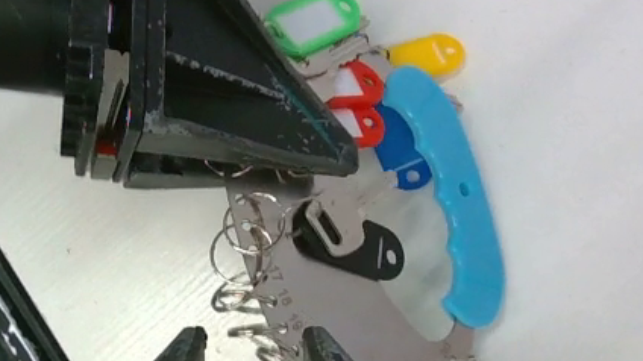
Tell me: does a rightward step of the gripper take it away from the green-tagged key seen at [311, 21]? Answer yes or no.
no

The green-tagged key seen at [311, 21] is fixed in place; which horizontal direction should the yellow tag seen at [435, 55] be shifted to reach it?
left

If the gripper moves 10 cm forward, will its fingertips undershoot the yellow tag seen at [435, 55]? Answer yes or no.
yes

